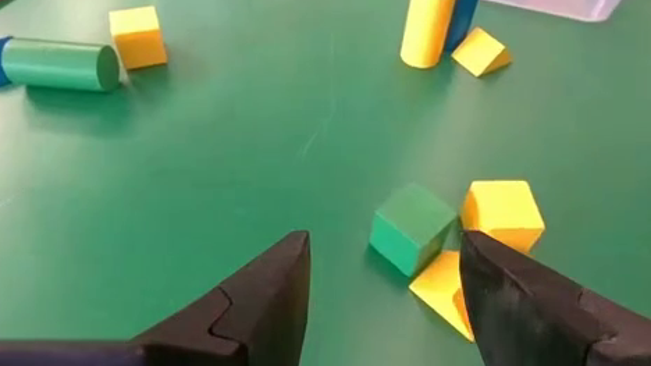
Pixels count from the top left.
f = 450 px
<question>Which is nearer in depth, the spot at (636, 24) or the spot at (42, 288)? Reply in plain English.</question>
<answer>Comparing the spot at (636, 24) and the spot at (42, 288), the smaller distance from the camera belongs to the spot at (42, 288).</answer>
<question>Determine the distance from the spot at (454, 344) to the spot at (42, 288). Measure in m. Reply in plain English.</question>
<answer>As the crow flies, the spot at (454, 344) to the spot at (42, 288) is 0.200 metres.</answer>
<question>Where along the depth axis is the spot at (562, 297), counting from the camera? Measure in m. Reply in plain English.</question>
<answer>The spot at (562, 297) has a depth from the camera of 0.070 metres.</answer>
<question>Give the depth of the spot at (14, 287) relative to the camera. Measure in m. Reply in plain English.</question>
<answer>The spot at (14, 287) has a depth from the camera of 0.226 metres.</answer>
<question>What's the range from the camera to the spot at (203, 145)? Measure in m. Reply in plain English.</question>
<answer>Measured from the camera, the spot at (203, 145) is 0.288 metres away.</answer>
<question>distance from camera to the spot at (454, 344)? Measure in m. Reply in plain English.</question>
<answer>The distance from the camera to the spot at (454, 344) is 0.211 metres.</answer>
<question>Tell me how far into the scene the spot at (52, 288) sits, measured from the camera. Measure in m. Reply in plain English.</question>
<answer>In camera coordinates, the spot at (52, 288) has a depth of 0.226 metres.</answer>
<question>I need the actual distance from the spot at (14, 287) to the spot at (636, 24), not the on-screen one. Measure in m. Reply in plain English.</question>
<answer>The spot at (636, 24) lies at a distance from the spot at (14, 287) of about 0.507 metres.</answer>
